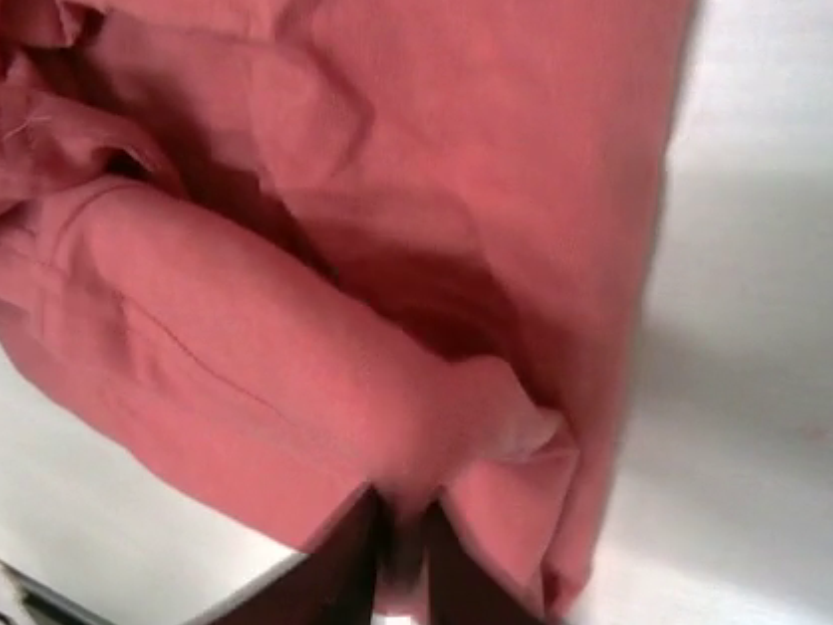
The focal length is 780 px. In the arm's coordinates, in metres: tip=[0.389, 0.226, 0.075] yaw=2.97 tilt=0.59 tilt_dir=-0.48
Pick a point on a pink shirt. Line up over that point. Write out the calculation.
Pink shirt: at (357, 215)
Where the gripper would land: (523, 361)
Error right in the picture ≈ -0.045 m
Error up in the picture ≈ 0.026 m
Picture right, in the arm's axes = (cos(yaw), sin(yaw)) = (cos(2.97), sin(2.97)) = (-0.985, 0.171)
Picture up, in the arm's axes = (-sin(yaw), cos(yaw)) = (-0.171, -0.985)
Move = error right × picture right + error up × picture up = -0.045 × (-0.985, 0.171) + 0.026 × (-0.171, -0.985) = (0.040, -0.033) m
Goal = tip + move = (0.389, 0.226) + (0.040, -0.033) = (0.429, 0.193) m
Distance to move = √(0.040² + (-0.033)²) = 0.052 m
Lined up before the move (within 0.02 m)? 0.052 ≥ 0.02, so no
